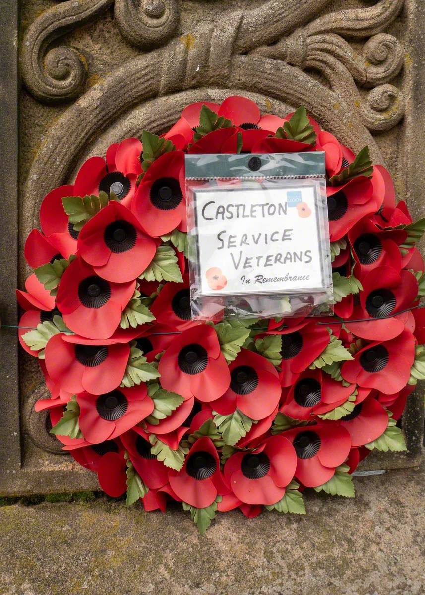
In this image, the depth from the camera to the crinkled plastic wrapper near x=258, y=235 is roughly 55.3 cm.
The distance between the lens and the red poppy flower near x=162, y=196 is 56.2 cm.
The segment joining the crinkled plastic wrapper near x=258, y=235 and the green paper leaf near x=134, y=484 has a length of 28.1 cm.
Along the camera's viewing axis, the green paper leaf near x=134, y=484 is 58.2 cm out.
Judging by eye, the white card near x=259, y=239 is 55.3 cm from the camera.
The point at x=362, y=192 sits 57.2 cm from the camera.
